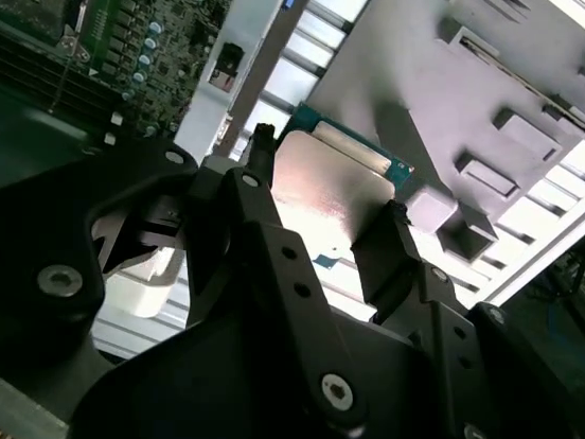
<question>Please determine whether pixel (534, 250) is closer to the camera than pixel (475, 83). Yes or no?</question>
<answer>No</answer>
<question>What depth does the camera see pixel (155, 187) at?</question>
<answer>3.8 inches</answer>
<question>What's the depth of pixel (426, 133) in this frame?</question>
<answer>14.2 inches</answer>
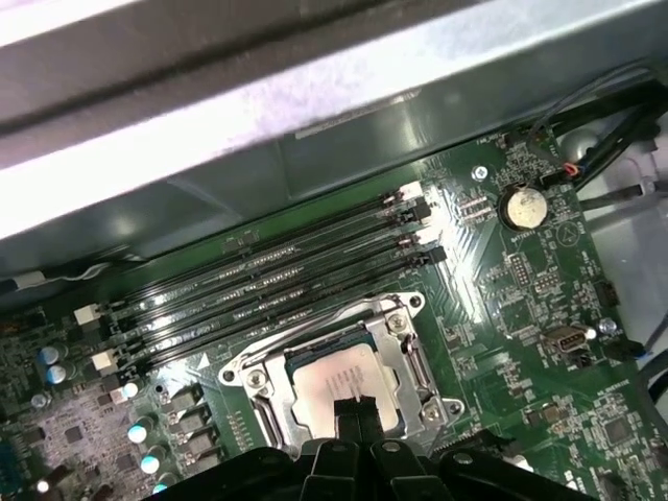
<question>What depth does the camera see pixel (415, 186) at?</question>
<answer>7.1 inches</answer>
<question>What's the depth of pixel (558, 466) in this frame?</question>
<answer>8.1 inches</answer>
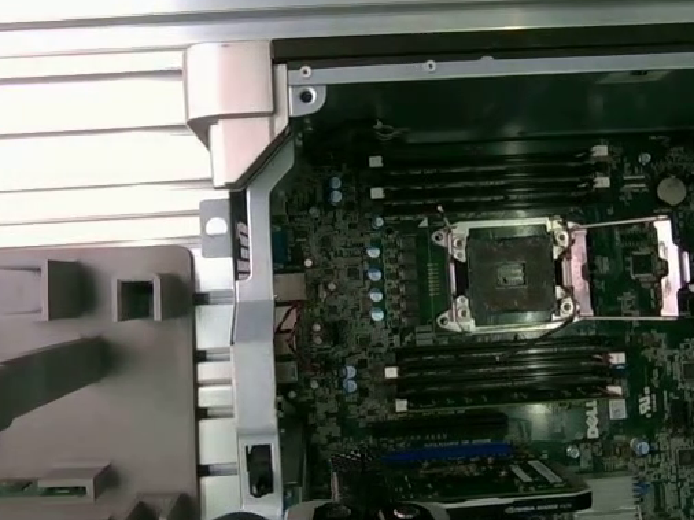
<question>What depth does the camera see pixel (364, 423) at?</question>
<answer>14.2 inches</answer>
<question>What's the depth of pixel (690, 117) in this frame?</question>
<answer>13.4 inches</answer>
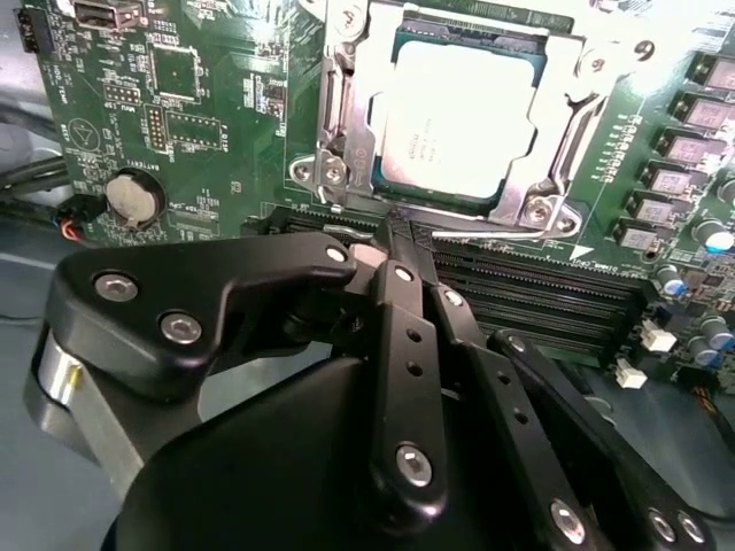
<question>What depth does the camera see pixel (17, 146) at?</question>
<answer>7.7 inches</answer>
<question>What's the depth of pixel (256, 262) in this frame?</question>
<answer>3.7 inches</answer>
